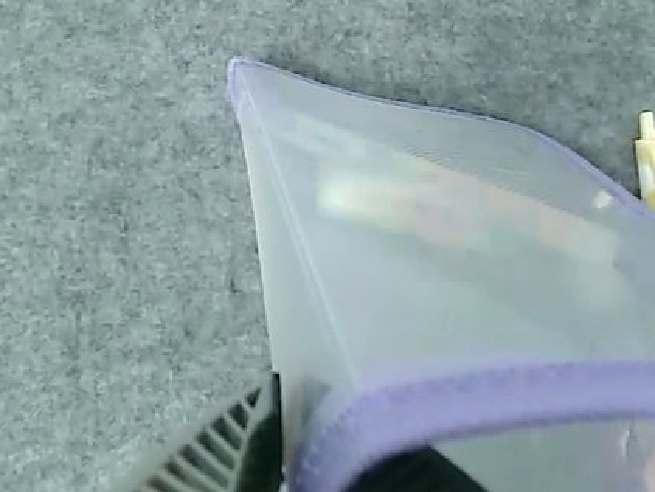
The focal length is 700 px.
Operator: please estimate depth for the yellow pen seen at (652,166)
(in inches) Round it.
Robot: 11
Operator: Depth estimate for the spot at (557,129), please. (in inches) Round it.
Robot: 12
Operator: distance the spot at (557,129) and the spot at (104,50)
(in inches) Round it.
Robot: 8
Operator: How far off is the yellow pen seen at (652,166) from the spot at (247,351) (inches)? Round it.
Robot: 7
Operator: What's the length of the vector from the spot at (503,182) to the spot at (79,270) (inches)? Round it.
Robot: 7
